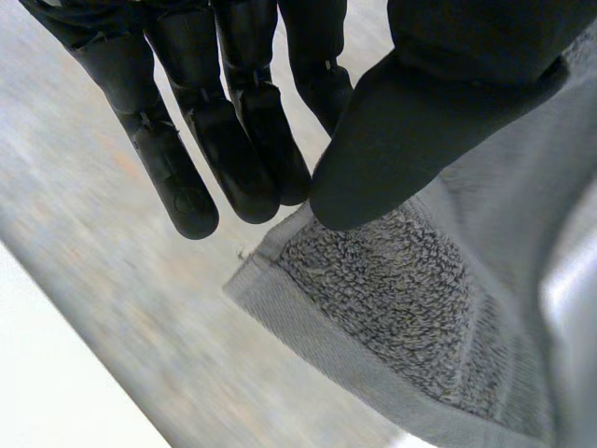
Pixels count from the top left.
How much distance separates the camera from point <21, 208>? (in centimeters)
I'd say 56.9 cm.
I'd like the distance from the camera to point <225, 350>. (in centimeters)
Its depth is about 54.3 cm.
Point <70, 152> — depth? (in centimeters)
58.1 cm from the camera.
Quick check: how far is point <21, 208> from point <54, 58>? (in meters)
approx 0.254 m
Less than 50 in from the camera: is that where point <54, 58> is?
yep
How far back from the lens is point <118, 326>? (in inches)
Approximately 21.5 in.
